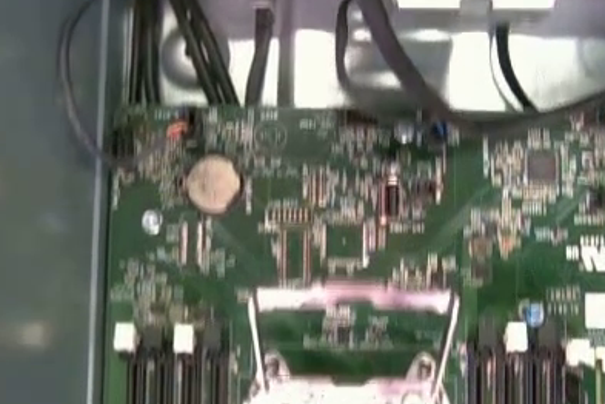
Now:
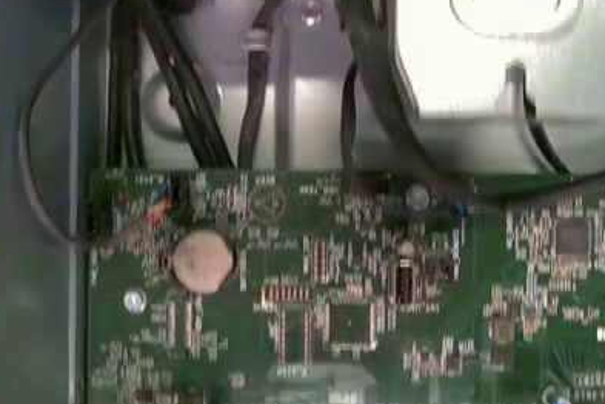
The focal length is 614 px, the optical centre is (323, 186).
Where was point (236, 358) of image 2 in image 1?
[241, 274]
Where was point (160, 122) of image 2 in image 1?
[177, 72]
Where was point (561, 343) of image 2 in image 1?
[534, 260]
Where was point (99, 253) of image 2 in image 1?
[120, 180]
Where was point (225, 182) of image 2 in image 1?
[234, 117]
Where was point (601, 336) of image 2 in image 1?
[569, 255]
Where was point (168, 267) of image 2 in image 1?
[182, 188]
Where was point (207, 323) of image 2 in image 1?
[216, 242]
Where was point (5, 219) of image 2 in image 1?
[47, 122]
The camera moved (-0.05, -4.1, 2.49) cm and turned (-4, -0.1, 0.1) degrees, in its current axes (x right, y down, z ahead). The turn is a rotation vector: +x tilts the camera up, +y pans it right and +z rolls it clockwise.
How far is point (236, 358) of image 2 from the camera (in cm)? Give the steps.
Match in image 1: (241, 274)
Lens distortion: small
Corrected for the turn = (241, 274) rotated by (4, 0.1, -0.1) degrees = (243, 231)
Disparity in y = 231 - 358 = -127 px
Pixels from centre = 231 - 186 = 45 px
Depth = (focal length × move down - pixels from centre × move ahead) / disparity = (614 × (-4.1) - 45 × 2.49) / (-127) = (-2517.4 - 112.05) / (-127) = -2629.45 / (-127) = 20.7 cm
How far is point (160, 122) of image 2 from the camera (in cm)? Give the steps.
Match in image 1: (177, 72)
Lens distortion: small
Corrected for the turn = (177, 72) rotated by (4, 0.1, -0.1) degrees = (176, 27)
Disparity in y = 27 - 122 = -95 px
Pixels from centre = 27 - 186 = -159 px
Depth = (focal length × move down - pixels from centre × move ahead) / disparity = (614 × (-4.1) - (-159) × 2.49) / (-95) = (-2517.4 - (-395.91)) / (-95) = -2121.49 / (-95) = 22.3 cm
